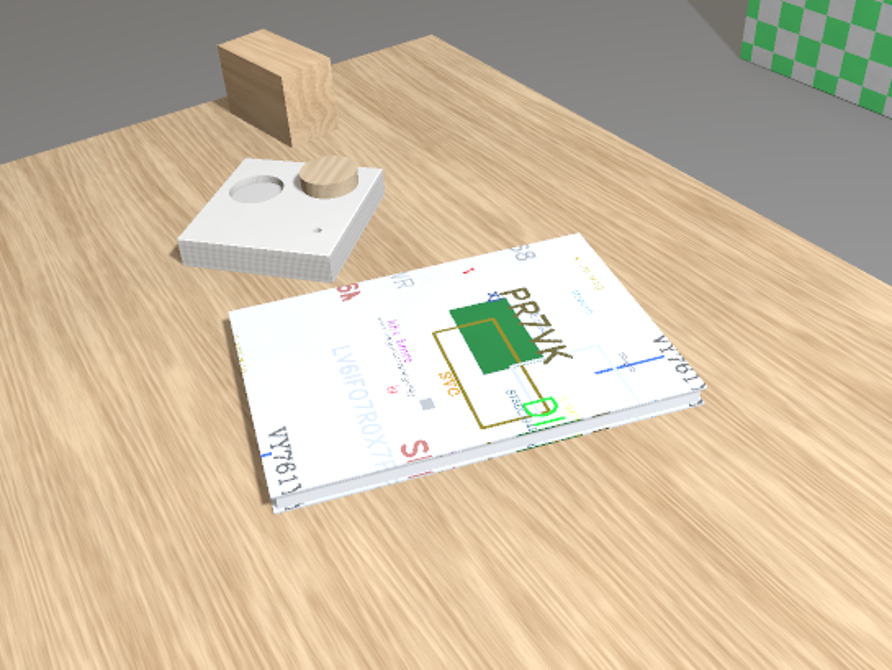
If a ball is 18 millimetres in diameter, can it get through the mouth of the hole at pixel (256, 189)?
Yep.
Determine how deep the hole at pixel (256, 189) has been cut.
5 millimetres.
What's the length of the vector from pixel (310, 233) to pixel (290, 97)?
145 millimetres.
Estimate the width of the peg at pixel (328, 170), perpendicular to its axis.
35 millimetres.
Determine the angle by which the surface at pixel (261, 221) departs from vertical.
90 degrees.
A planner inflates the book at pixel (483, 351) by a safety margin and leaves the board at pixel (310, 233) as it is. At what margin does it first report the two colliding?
18 millimetres.
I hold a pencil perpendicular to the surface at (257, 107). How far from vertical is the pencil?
90 degrees.
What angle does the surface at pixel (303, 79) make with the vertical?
1 degree.
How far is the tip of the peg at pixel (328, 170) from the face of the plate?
10 millimetres.
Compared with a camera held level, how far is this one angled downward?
39 degrees.
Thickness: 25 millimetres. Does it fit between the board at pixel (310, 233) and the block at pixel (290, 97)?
Yep.
